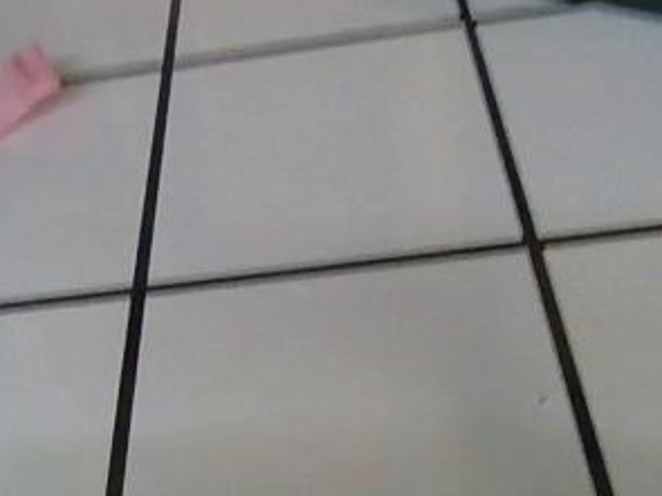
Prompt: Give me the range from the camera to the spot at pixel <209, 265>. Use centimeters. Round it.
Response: Somewhere near 23 cm.

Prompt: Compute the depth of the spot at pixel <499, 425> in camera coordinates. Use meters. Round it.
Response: Close to 0.19 m.

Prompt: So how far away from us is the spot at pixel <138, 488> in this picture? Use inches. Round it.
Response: 7 in.

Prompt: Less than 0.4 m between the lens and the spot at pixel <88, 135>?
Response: yes

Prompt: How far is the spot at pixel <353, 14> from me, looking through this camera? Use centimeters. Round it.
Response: Approximately 30 cm.

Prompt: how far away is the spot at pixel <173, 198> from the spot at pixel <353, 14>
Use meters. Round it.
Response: Looks like 0.10 m.

